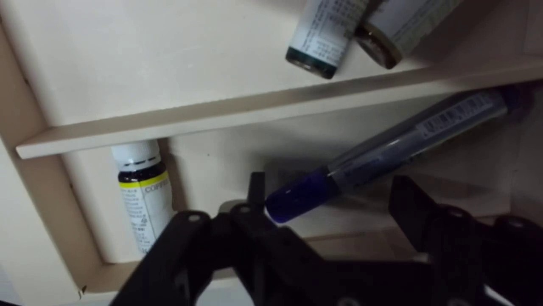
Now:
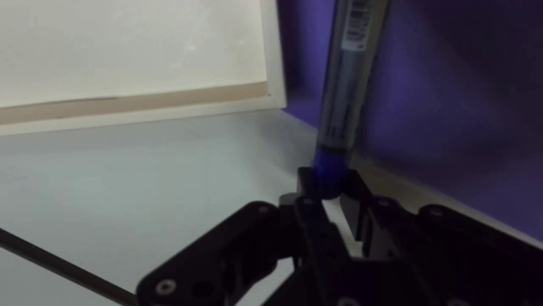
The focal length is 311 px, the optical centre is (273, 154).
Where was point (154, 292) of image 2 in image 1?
on the gripper
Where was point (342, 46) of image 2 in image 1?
moved
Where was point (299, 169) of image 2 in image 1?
on the gripper
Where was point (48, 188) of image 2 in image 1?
out of view
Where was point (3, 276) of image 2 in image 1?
out of view
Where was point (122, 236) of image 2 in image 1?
out of view
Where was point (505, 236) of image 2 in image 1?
on the gripper
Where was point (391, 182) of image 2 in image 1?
out of view
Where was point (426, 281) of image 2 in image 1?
on the gripper
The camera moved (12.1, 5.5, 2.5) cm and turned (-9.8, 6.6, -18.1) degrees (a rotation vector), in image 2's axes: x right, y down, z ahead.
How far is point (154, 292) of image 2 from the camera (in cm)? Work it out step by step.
Match in image 1: it moves with the camera, so can't triangulate
Estimated depth ≈ 8.0 cm
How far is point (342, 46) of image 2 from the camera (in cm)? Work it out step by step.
Match in image 1: it moved, so can't triangulate
Estimated depth ≈ 11.6 cm
